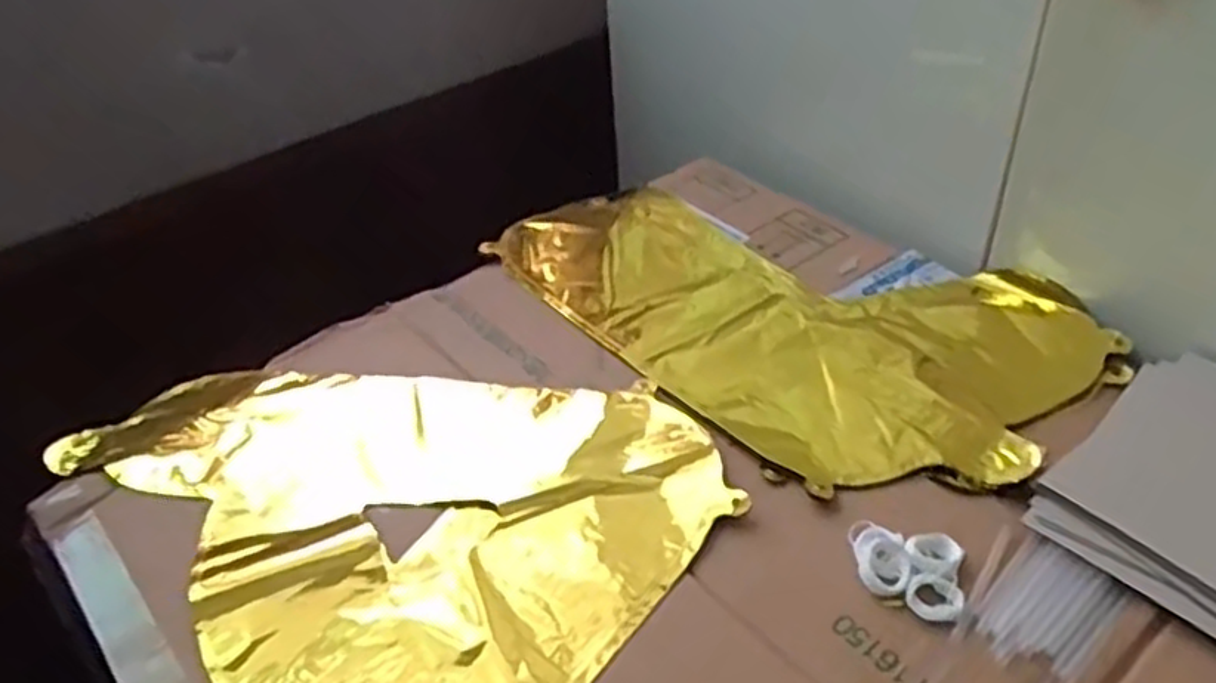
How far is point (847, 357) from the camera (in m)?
0.648
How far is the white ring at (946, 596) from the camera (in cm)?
46.0
